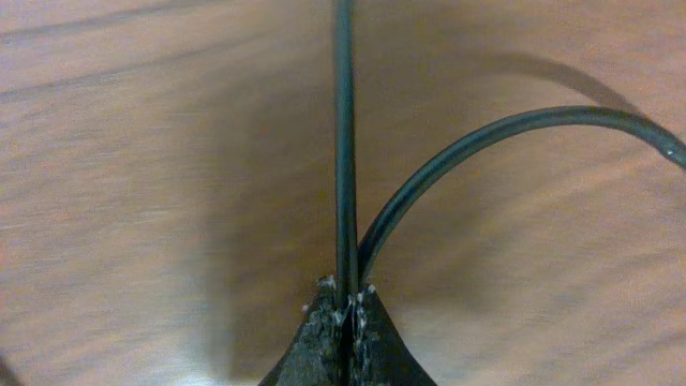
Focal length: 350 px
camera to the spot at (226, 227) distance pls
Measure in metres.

0.100m from the camera.

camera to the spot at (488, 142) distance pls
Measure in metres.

0.103m from the camera.

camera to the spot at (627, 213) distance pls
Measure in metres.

0.104m from the camera.

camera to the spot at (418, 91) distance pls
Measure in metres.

0.103m from the camera.

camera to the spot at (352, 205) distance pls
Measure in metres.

0.101m from the camera.

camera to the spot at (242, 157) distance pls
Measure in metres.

0.101m from the camera.

